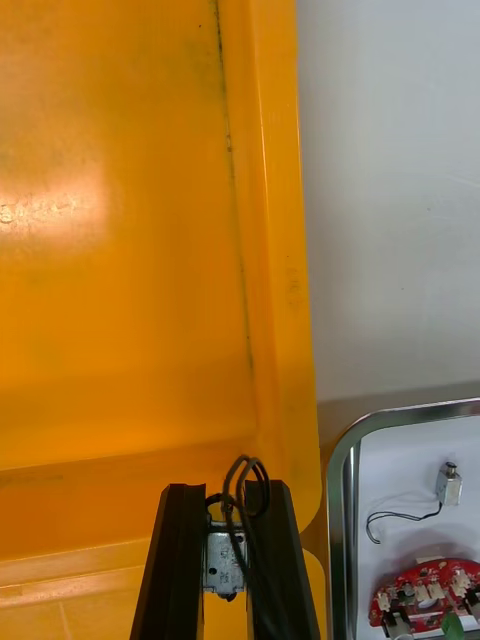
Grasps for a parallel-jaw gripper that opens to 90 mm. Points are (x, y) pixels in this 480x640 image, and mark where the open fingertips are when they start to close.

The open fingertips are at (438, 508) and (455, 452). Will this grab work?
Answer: Yes

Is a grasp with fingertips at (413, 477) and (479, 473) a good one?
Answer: Yes

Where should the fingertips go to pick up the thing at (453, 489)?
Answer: [[423, 481], [467, 479]]

